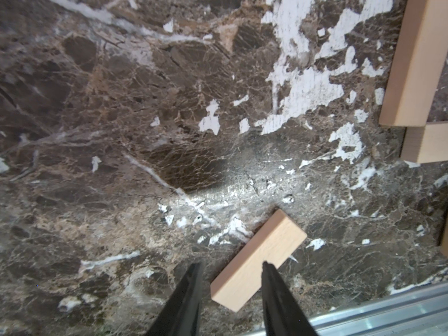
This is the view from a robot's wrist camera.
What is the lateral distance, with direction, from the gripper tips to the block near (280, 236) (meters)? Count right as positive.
0.037

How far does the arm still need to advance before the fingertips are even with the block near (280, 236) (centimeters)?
4.8

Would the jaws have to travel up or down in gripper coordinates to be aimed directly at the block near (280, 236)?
down

